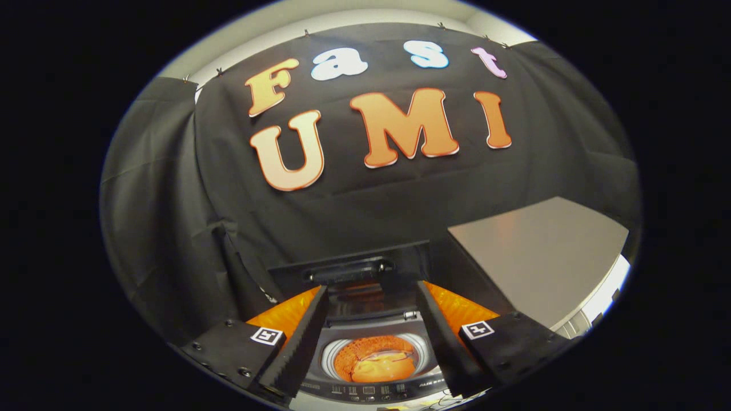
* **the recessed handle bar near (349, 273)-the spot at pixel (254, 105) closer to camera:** The recessed handle bar near (349, 273)
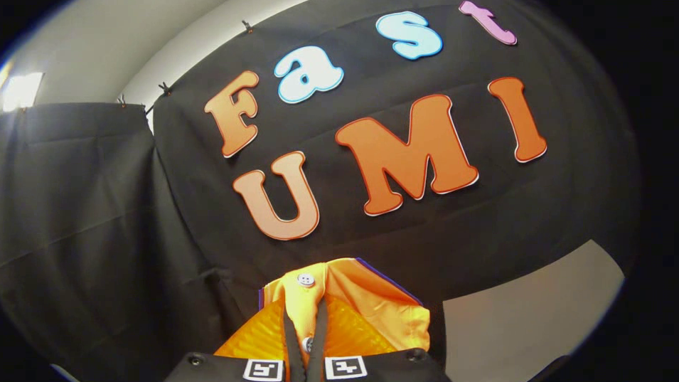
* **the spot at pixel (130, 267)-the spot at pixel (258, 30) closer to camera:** The spot at pixel (130, 267)
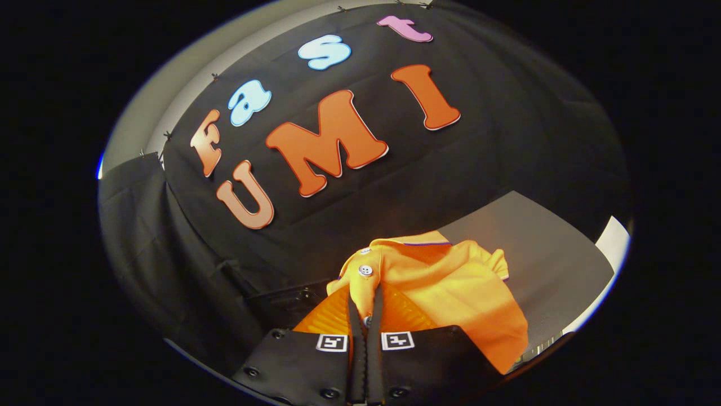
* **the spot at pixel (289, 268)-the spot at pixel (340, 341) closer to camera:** The spot at pixel (340, 341)
